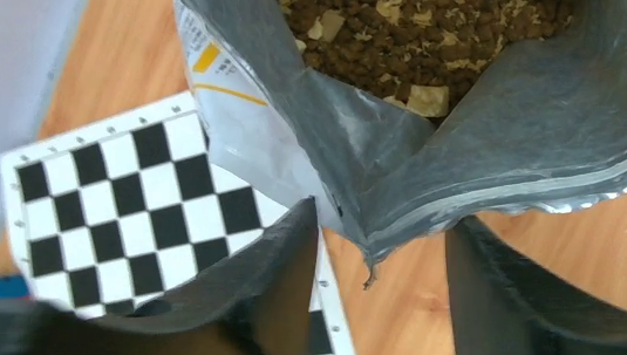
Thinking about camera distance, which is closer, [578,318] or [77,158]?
[578,318]

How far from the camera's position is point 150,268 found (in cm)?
49.0

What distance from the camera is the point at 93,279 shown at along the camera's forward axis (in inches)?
20.44

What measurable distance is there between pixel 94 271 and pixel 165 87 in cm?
19.1

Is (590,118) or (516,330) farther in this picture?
(590,118)

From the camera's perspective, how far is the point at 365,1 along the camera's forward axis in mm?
253

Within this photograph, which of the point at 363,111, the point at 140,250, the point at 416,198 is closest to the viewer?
the point at 416,198

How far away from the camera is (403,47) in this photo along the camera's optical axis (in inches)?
9.57

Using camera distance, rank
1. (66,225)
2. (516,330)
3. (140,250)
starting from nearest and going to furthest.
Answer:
1. (516,330)
2. (140,250)
3. (66,225)

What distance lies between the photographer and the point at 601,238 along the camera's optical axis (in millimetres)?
326

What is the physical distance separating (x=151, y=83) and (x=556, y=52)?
368 mm

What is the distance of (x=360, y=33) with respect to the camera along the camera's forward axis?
0.249 meters

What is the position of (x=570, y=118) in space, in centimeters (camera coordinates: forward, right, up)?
(15.9, 8.6, 1.9)

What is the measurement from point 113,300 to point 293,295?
47.3 centimetres

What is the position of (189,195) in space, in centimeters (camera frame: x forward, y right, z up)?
(46.6, -10.7, -1.5)

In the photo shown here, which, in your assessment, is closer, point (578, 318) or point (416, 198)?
point (578, 318)

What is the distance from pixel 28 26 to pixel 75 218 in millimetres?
184

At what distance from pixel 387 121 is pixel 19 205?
483 mm

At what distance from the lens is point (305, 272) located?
9.4cm

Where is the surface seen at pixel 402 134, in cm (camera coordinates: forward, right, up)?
(19.6, 3.5, 1.7)

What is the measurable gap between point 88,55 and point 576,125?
0.471 m

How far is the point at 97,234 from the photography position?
1.686 feet

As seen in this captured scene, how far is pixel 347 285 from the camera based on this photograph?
0.410m
